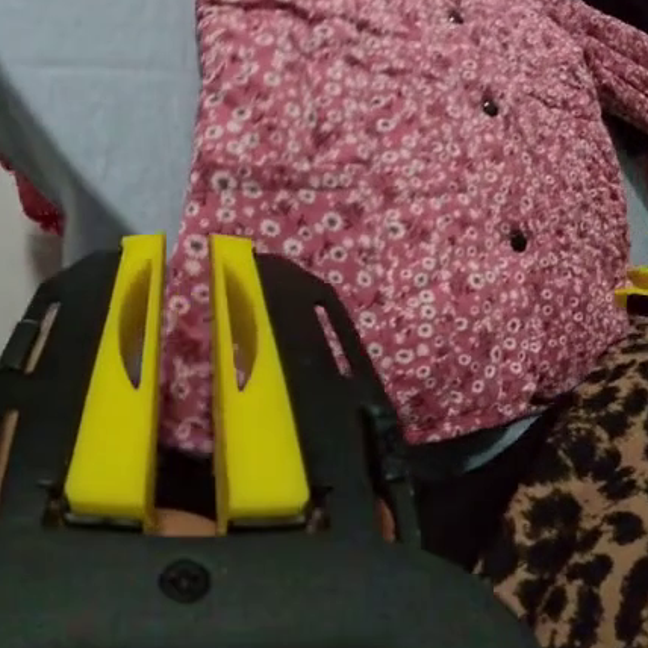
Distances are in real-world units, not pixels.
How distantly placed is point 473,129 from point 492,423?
28.0 cm

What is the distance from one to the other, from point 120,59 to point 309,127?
0.161 meters

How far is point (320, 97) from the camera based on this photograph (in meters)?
0.312

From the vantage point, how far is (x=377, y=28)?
14.04 inches

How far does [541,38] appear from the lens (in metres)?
0.536

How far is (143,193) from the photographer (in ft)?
0.872

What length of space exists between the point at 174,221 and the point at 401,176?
191 mm

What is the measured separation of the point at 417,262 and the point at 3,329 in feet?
3.628

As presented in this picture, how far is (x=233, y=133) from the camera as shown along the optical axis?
0.269 metres

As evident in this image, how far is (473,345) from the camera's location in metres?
0.362

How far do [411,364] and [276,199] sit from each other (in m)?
0.155

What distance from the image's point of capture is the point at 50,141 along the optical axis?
0.237 metres

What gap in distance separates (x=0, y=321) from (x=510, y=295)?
1.171m

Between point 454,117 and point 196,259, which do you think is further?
point 454,117

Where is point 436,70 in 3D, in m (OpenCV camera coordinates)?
(0.131, -0.247, 0.391)

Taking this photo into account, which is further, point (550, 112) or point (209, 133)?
point (550, 112)

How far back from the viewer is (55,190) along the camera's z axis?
279 mm

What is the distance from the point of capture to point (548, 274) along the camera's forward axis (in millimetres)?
443

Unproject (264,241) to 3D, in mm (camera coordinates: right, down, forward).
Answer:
(-38, -54, 275)

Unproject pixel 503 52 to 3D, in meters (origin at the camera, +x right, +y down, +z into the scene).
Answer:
(0.258, -0.328, 0.476)
